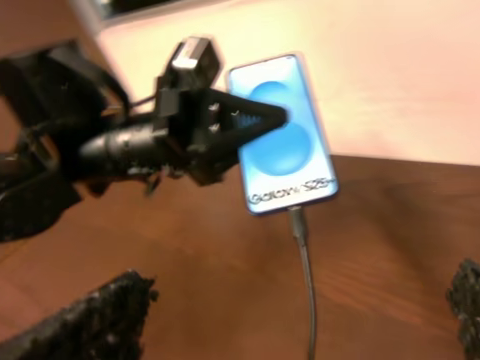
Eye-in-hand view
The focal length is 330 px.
forward gap from the jaw tips along the gripper's axis to the phone at <289, 179>: 16.8 cm
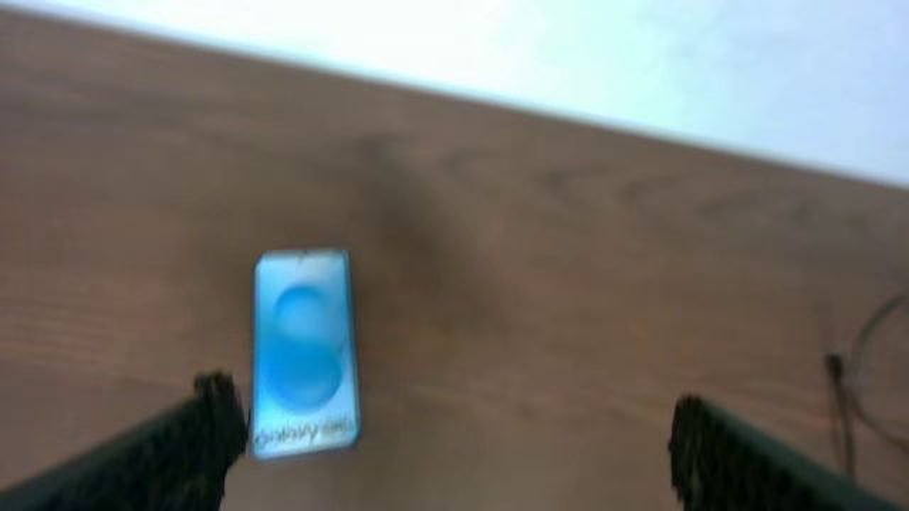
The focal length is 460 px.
forward gap from the jaw tips along the gripper's axis to the phone at <304, 354>: 21.4 cm
